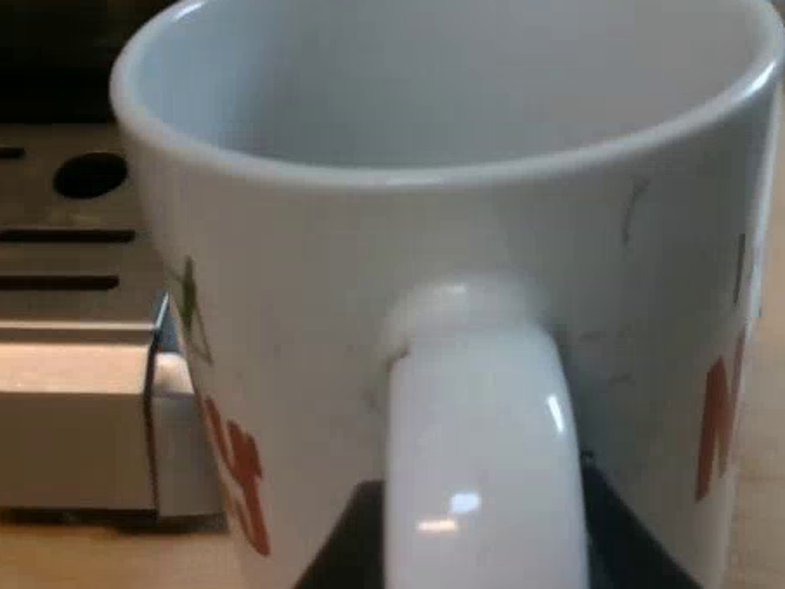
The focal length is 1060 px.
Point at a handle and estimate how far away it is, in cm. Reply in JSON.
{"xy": [475, 498], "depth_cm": 8.5}
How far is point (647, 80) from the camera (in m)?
0.154
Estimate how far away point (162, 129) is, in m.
0.117
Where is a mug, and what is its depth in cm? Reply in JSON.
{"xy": [460, 220], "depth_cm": 10.2}
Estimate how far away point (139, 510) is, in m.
0.262
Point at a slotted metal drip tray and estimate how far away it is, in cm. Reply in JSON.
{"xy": [9, 290], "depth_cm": 25.4}
